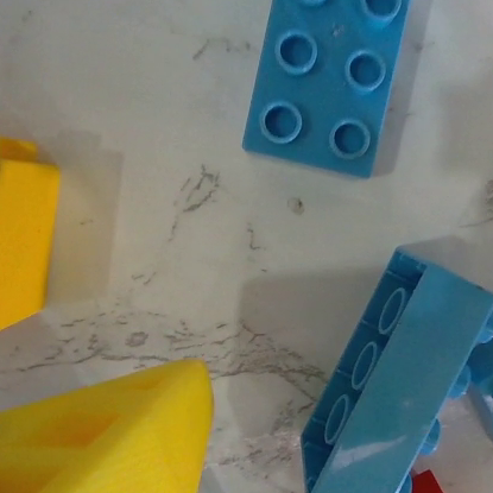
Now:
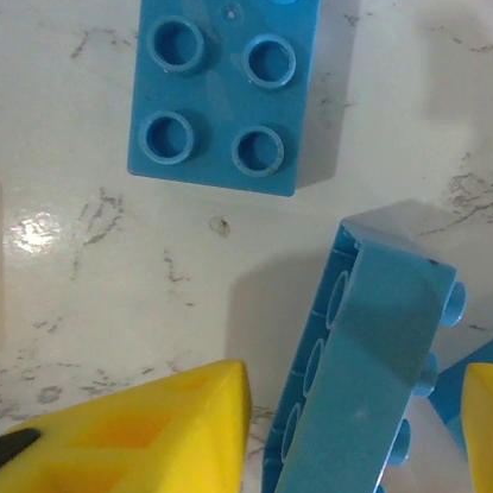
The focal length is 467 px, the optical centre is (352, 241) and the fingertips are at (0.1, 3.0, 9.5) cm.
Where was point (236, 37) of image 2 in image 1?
[339, 50]
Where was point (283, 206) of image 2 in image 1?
[349, 193]
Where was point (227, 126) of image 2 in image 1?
[326, 118]
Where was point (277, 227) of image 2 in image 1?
[343, 210]
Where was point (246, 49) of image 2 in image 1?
[349, 59]
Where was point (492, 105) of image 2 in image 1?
out of view
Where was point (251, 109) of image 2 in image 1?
[346, 106]
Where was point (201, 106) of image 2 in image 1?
[308, 100]
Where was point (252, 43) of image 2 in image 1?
[354, 55]
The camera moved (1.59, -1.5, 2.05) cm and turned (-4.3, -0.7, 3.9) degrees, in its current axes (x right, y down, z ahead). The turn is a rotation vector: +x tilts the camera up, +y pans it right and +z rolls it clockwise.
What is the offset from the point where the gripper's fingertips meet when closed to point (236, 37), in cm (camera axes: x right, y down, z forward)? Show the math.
In image 1: (339, 50)
Lens distortion: small
With the camera's turn undone = (339, 50) rotated by (4.3, 0.7, -3.9) degrees = (330, 9)
Shift in x = 330 - 236 = 94 px
Pixels from centre = 330 - 352 = -22 px
Depth = (focal length * move right - pixels from centre * move ahead) / shift = (467 * 1.59 - (-22) * 2.05) / 94 = (742.53 - (-45.1)) / 94 = 787.63 / 94 = 8.4 cm
Right of the camera = (x - centre x) * depth / focal length = (236 - 352) * 8.4 / 467 = -2.1 cm
Down from the camera = (y - centre y) * depth / focal length = (37 - 241) * 8.4 / 467 = -3.7 cm
From the fingertips = (right, down, depth) - fingertips = (-2.1, -3.7, 8.4) - (0.1, 3.0, 9.5) = (-2.2, -6.7, -1.1) cm
Between the fingers? no
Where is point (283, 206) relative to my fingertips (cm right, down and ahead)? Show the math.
In image 1: (349, 193)
Lens distortion: small
With the camera's turn undone = (349, 193) rotated by (4.3, 0.7, -3.9) degrees = (350, 157)
Shift in x = 350 - 283 = 67 px
Pixels from centre = 350 - 352 = -2 px
Depth = (focal length * move right - pixels from centre * move ahead) / shift = (467 * 1.59 - (-2) * 2.05) / 67 = (742.53 - (-4.1)) / 67 = 746.63 / 67 = 11.1 cm
Right of the camera = (x - centre x) * depth / focal length = (283 - 352) * 11.1 / 467 = -1.6 cm
Down from the camera = (y - centre y) * depth / focal length = (206 - 241) * 11.1 / 467 = -0.8 cm
From the fingertips = (right, down, depth) - fingertips = (-1.6, -0.8, 11.1) - (0.1, 3.0, 9.5) = (-1.7, -3.8, 1.6) cm
Between the fingers? no
